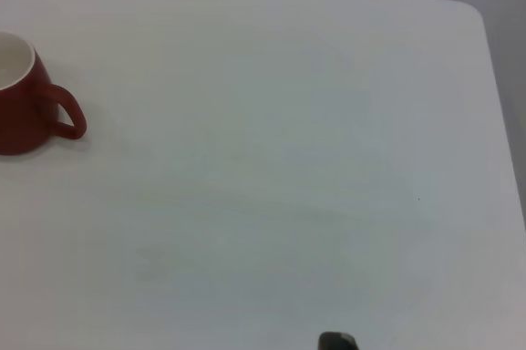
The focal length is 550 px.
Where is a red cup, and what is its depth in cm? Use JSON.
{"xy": [10, 100], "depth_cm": 48.9}
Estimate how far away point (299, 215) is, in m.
0.546
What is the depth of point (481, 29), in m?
0.706
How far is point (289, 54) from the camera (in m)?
0.657
